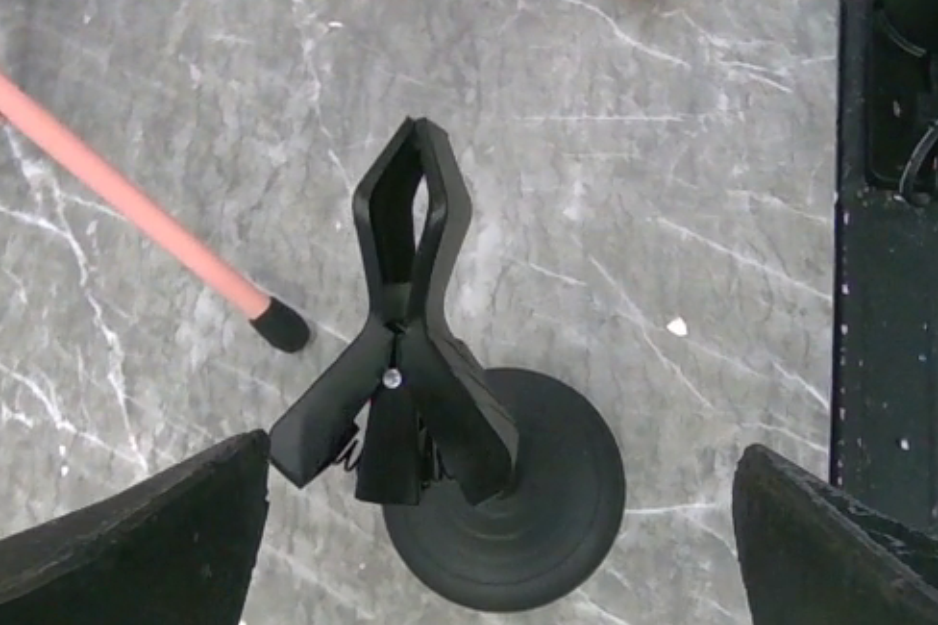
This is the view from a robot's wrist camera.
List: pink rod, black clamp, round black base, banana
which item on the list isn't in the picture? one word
Banana
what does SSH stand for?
Secure Shell
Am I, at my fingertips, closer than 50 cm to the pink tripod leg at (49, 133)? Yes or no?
yes
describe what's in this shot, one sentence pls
A black spring clamp and a round black base sit on a gray marble-patterned surface, with a black-tipped pink rod on the left, a dark object along the right edge and dark gripper fingers at the bottom corners.
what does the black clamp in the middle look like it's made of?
It looks like it's made of black plastic.
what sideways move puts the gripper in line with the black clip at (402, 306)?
left: 2.0 cm
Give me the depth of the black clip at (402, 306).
16.7 cm
